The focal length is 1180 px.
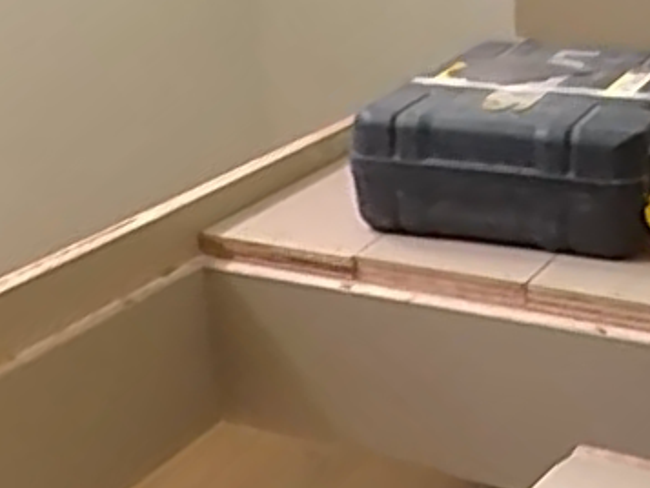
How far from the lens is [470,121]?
94.7 cm

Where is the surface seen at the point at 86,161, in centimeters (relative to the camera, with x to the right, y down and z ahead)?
(-44.3, -15.5, 226.0)

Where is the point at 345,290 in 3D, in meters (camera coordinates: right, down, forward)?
(0.016, 0.037, 0.952)

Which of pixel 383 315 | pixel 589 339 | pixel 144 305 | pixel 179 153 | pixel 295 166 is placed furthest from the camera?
pixel 179 153

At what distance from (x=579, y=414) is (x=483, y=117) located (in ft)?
0.822

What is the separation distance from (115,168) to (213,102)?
0.832ft

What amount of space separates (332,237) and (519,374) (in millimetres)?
230

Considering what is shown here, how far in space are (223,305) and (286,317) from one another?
61 millimetres

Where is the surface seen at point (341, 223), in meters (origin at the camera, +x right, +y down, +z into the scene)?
(0.014, -0.018, 1.027)

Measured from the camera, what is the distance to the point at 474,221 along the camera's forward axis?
0.936 m

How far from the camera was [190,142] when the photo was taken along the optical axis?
7.096 feet

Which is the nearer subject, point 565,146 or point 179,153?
point 565,146

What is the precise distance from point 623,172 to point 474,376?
197 millimetres

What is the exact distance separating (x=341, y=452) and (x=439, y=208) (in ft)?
1.782

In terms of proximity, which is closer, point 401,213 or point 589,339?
point 589,339

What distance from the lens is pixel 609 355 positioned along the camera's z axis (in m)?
0.842

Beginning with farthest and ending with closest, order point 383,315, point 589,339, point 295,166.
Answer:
point 295,166 > point 383,315 > point 589,339

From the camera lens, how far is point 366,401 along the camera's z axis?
980mm

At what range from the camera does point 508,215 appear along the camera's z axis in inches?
36.11

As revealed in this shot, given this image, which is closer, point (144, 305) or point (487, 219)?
point (487, 219)

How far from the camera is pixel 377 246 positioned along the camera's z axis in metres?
1.008

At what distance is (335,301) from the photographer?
963 mm

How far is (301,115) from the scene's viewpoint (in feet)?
6.603
